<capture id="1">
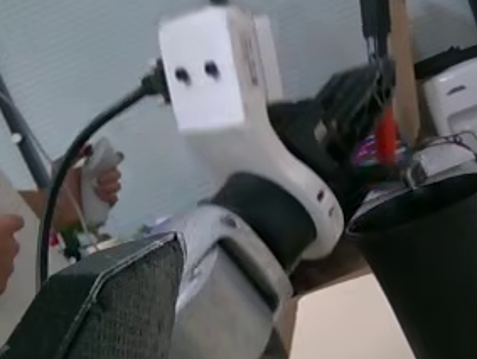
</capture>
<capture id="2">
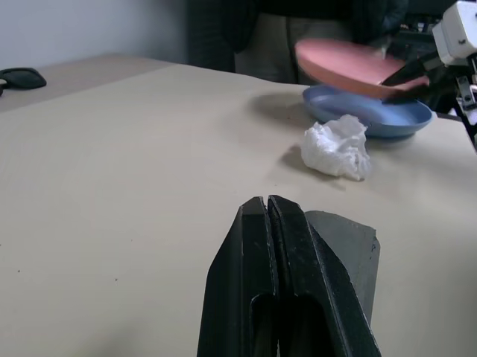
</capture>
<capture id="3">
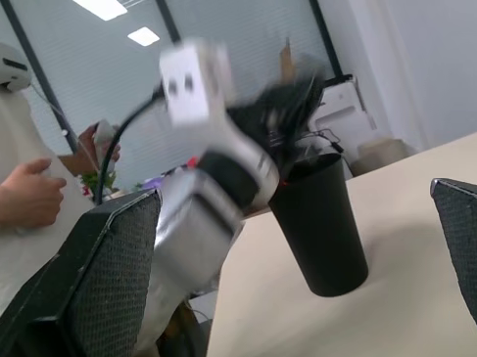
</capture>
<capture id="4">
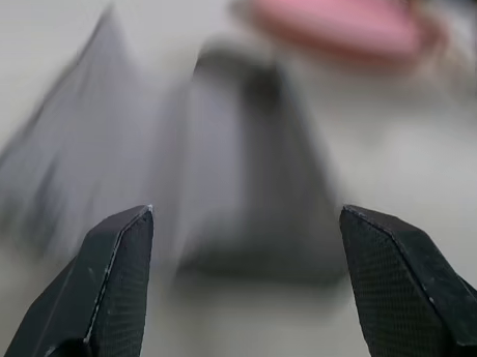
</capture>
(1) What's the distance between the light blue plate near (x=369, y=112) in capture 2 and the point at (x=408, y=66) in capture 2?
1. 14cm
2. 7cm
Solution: 1
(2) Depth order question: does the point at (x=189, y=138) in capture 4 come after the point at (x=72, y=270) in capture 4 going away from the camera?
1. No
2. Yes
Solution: 2
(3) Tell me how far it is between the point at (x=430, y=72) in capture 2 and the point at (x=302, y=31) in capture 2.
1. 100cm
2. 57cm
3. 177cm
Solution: 2
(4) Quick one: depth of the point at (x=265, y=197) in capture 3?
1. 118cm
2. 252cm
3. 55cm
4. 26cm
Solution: 4
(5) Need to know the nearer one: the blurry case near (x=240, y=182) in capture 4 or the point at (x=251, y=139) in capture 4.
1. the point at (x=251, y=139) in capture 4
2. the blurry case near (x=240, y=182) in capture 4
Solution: 2
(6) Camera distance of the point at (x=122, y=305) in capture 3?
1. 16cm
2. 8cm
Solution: 2
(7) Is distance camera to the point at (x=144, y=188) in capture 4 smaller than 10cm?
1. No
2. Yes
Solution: 1
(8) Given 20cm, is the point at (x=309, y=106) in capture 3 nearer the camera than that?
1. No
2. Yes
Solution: 1
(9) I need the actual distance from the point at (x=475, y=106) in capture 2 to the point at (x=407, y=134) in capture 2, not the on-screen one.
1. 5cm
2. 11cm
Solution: 2
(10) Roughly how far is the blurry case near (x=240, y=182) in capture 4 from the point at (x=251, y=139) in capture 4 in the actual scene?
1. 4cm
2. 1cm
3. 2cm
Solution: 1
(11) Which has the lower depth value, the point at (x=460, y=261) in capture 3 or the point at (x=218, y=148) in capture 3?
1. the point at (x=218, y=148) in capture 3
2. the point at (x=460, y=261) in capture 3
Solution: 2
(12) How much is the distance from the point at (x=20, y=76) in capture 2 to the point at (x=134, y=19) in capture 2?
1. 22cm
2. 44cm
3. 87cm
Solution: 2
